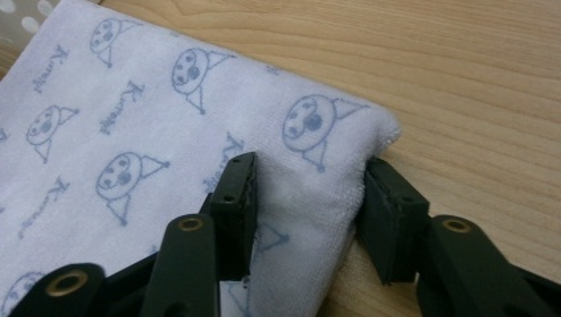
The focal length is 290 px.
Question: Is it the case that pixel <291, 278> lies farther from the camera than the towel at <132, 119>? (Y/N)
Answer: N

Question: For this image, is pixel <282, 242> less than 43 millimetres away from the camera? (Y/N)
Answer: N

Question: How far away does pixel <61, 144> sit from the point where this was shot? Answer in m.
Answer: 0.127 metres

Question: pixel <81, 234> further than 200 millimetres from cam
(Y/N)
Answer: N

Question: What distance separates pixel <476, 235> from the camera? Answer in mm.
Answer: 61 millimetres

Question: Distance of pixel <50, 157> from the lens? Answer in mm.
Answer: 126 millimetres

